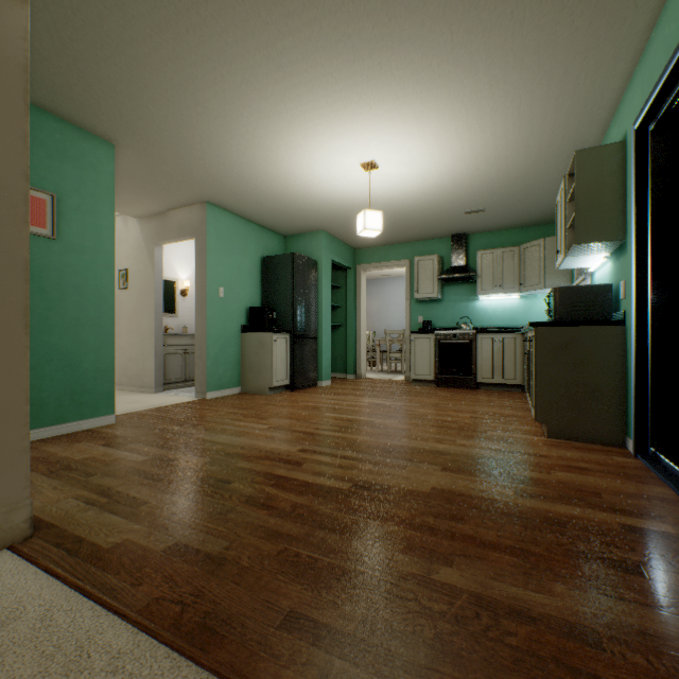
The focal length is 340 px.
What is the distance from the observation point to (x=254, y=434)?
8.84 feet

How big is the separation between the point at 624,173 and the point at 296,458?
2988mm

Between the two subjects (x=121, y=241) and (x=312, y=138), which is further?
(x=121, y=241)

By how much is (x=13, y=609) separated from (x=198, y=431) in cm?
185

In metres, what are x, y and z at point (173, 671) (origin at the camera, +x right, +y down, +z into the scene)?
(-0.38, 0.75, 0.77)

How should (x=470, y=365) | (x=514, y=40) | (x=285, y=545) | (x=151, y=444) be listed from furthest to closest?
(x=470, y=365) → (x=151, y=444) → (x=514, y=40) → (x=285, y=545)

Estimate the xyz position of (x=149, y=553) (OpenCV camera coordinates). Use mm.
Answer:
(-671, 753, 1196)

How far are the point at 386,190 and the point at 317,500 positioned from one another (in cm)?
353

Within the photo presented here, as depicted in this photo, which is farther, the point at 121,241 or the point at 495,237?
the point at 495,237

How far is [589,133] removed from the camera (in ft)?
9.45

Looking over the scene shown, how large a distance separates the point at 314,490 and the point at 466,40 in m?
2.67

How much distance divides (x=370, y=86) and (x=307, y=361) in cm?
355

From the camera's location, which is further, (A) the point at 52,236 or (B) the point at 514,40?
(A) the point at 52,236

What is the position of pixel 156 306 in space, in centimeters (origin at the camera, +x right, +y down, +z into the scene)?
(-257, -47, 477)

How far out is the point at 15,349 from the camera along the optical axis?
125 centimetres

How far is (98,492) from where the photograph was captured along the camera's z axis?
1668 mm

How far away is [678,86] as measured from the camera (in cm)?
176

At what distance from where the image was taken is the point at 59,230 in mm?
2682

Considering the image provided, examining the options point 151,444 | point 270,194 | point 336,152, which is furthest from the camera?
point 270,194

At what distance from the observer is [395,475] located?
6.15 ft

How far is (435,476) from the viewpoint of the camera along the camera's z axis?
73.3 inches

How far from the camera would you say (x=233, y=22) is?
188 cm

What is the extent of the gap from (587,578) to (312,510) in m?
0.99
